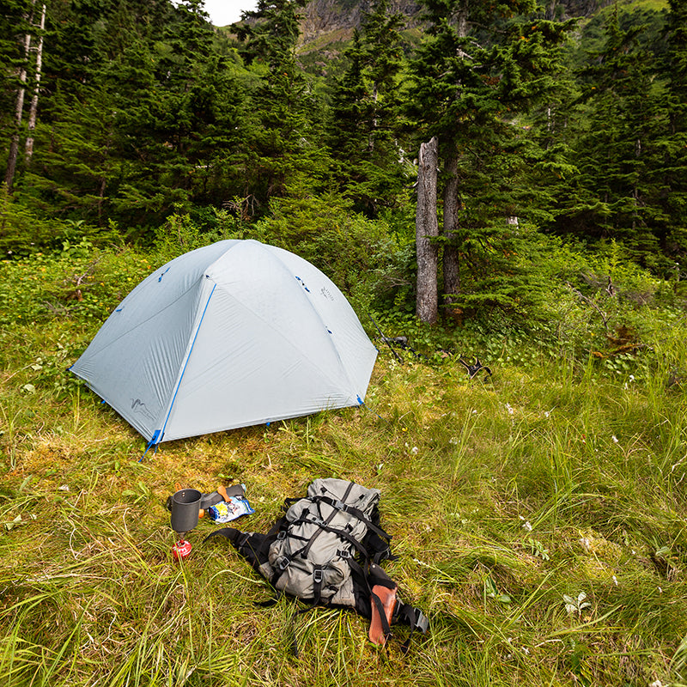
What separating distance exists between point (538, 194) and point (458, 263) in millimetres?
1340

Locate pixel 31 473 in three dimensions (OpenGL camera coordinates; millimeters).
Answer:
(-2382, -993, -2557)

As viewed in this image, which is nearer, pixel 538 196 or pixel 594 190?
pixel 538 196

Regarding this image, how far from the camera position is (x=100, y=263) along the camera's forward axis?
20.6 ft

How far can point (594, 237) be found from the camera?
11.6 metres

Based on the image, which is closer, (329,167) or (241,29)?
(329,167)

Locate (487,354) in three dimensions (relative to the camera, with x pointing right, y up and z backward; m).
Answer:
(2.02, -0.15, -4.71)

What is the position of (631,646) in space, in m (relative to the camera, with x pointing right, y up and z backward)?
(1.41, -1.48, -1.64)

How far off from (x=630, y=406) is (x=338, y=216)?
6605 mm

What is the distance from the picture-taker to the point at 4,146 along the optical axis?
10.7 meters

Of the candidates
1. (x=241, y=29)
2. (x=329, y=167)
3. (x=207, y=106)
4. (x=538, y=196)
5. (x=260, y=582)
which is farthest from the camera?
(x=241, y=29)

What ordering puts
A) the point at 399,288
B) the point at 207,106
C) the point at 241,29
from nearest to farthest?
the point at 399,288 < the point at 207,106 < the point at 241,29

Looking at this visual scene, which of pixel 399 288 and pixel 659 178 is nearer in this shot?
pixel 399 288

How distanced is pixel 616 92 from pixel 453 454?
1630cm

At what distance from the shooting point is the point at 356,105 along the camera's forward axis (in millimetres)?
11742

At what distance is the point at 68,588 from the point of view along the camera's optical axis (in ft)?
5.71

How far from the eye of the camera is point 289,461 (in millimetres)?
2934

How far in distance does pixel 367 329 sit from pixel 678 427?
3.74m

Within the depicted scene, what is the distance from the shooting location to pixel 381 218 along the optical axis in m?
10.9

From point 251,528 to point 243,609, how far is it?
0.55 meters

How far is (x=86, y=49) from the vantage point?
1389 centimetres

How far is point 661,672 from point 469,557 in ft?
2.90

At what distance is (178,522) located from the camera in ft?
7.24
